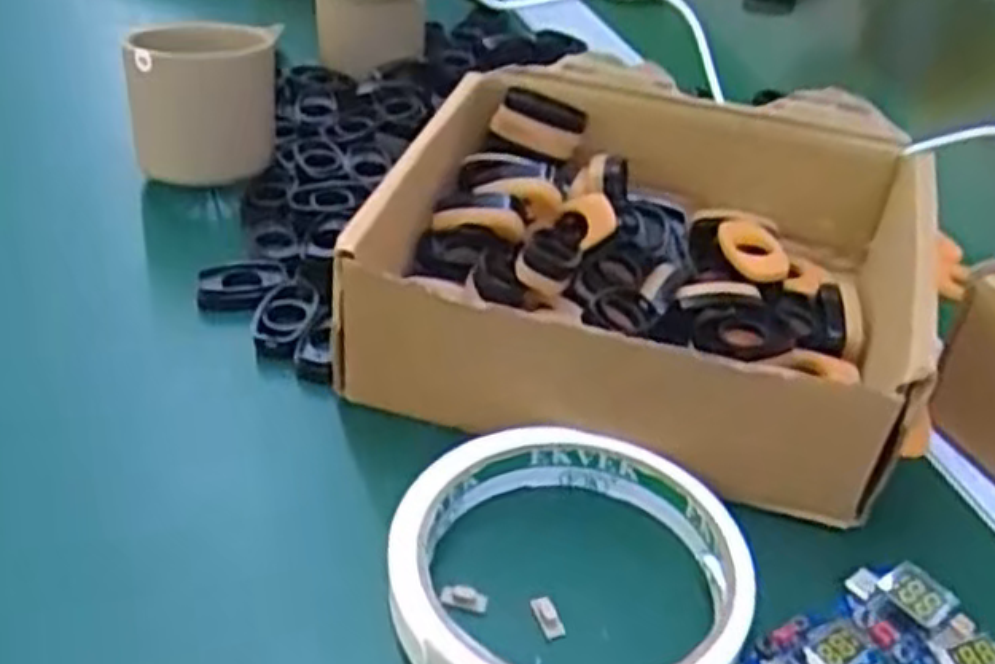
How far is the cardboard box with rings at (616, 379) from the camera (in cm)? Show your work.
Edge pixels: (334, 289), (936, 289)
Real size ≈ 19.9 cm
Size in pixels = 936 − 334 = 602 px
Focal length ≈ 1080 px
Distance from the camera = focal length × real size ÷ size in pixels = 1080 × 19.9 ÷ 602 = 35.7 cm
